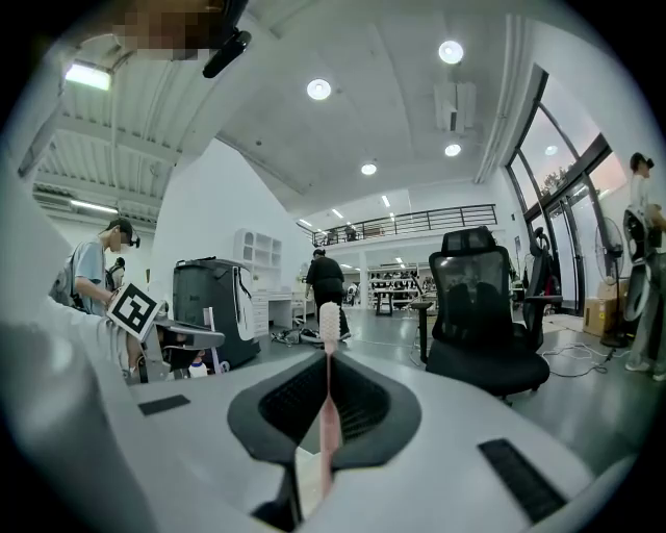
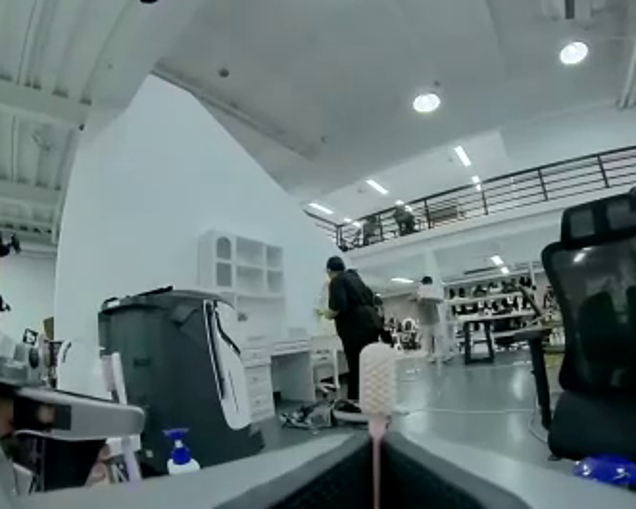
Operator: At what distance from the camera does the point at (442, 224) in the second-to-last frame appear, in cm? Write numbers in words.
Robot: four hundred seventy centimetres
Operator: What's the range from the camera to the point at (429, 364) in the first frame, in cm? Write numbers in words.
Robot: fifty-three centimetres
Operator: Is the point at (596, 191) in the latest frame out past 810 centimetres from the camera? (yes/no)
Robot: no
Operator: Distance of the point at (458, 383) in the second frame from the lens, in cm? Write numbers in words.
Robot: two hundred eighty centimetres
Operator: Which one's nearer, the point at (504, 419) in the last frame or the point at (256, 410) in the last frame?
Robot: the point at (504, 419) in the last frame
